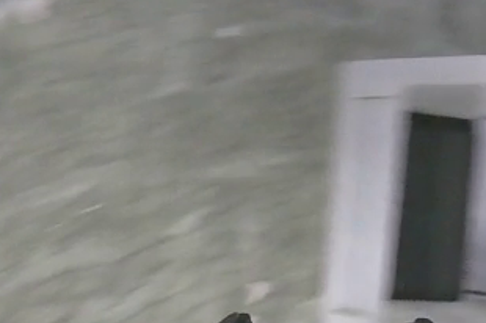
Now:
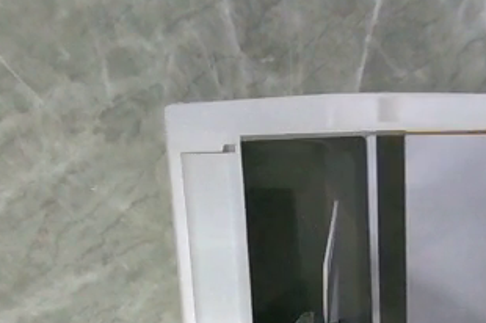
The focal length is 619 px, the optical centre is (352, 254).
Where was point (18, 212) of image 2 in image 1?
[246, 92]
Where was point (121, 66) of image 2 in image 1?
[348, 7]
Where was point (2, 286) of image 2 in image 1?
[218, 145]
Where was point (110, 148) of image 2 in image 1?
[324, 64]
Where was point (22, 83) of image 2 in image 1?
out of view
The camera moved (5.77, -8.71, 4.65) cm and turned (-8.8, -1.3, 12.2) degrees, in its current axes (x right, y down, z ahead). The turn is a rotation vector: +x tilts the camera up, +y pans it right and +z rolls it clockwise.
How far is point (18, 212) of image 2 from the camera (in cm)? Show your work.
In image 1: (246, 92)
Lens distortion: small
With the camera's turn undone = (246, 92) rotated by (8.8, 1.3, -12.2) degrees = (212, 14)
Disparity in y = 14 - 212 = -198 px
Pixels from centre = 14 - 254 = -240 px
Depth = (focal length * move down - pixels from centre * move ahead) / disparity = (619 * (-8.71) - (-240) * 4.65) / (-198) = (-5391.49 - (-1116)) / (-198) = -4275.49 / (-198) = 21.6 cm
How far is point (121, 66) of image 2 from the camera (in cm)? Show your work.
In image 1: (348, 7)
Lens distortion: small
With the camera's turn undone = (348, 7) rotated by (8.8, 1.3, -12.2) degrees = (295, -105)
Disparity in x = 295 - 121 = 174 px
Pixels from centre = 295 - 352 = -57 px
Depth = (focal length * move right - pixels from centre * move ahead) / disparity = (619 * 5.77 - (-57) * 4.65) / 174 = (3571.63 - (-265.05)) / 174 = 3836.68 / 174 = 22.0 cm
